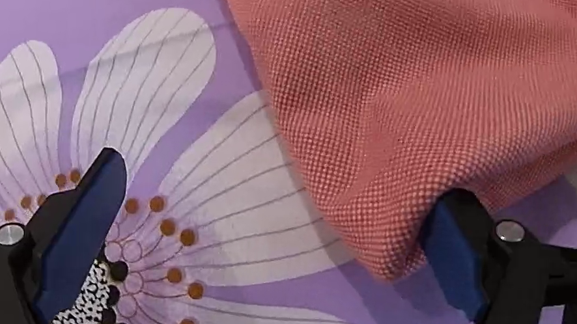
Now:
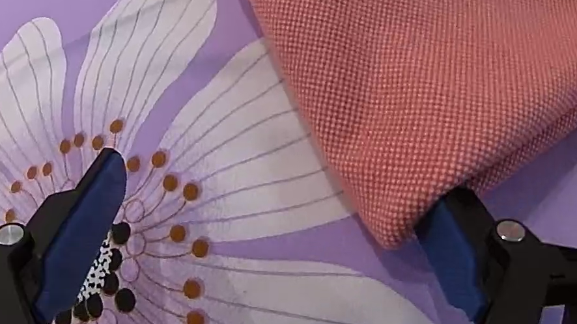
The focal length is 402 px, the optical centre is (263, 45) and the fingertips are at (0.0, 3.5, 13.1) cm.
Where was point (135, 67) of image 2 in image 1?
[134, 106]
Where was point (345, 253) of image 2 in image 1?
[335, 303]
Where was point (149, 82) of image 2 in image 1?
[148, 123]
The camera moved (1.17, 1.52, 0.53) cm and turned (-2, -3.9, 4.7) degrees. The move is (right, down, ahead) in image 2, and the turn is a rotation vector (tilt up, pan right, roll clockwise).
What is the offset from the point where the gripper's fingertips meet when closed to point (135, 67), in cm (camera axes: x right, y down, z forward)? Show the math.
Match in image 1: (134, 106)
Lens distortion: small
Corrected for the turn = (134, 106) rotated by (2, 3.9, -4.7) degrees = (169, 100)
Shift in x = 169 - 135 = 34 px
Pixels from centre = 169 - 263 = -94 px
Depth = (focal length × move right - pixels from centre × move ahead) / shift = (402 × 1.17 - (-94) × 0.53) / 34 = (470.34 - (-49.82)) / 34 = 520.16 / 34 = 15.3 cm
Right of the camera = (x - centre x) × depth / focal length = (135 - 263) × 15.3 / 402 = -4.9 cm
Down from the camera = (y - centre y) × depth / focal length = (67 - 45) × 15.3 / 402 = 0.8 cm
From the fingertips = (right, down, depth) - fingertips = (-4.9, 0.8, 15.3) - (0.0, 3.5, 13.1) = (-4.9, -2.7, 2.2) cm
Between the fingers? no
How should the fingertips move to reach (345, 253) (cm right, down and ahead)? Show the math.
Match in image 1: (335, 303)
Lens distortion: too large to triangulate
Depth by eye ≈ 10.1 cm
Right of the camera ≈ 2.3 cm
Down from the camera ≈ 5.9 cm
From the fingertips = (right, down, depth) - fingertips = (2.3, 5.9, 10.1) - (0.0, 3.5, 13.1) = (2.3, 2.4, -3.0) cm
Between the fingers? maybe
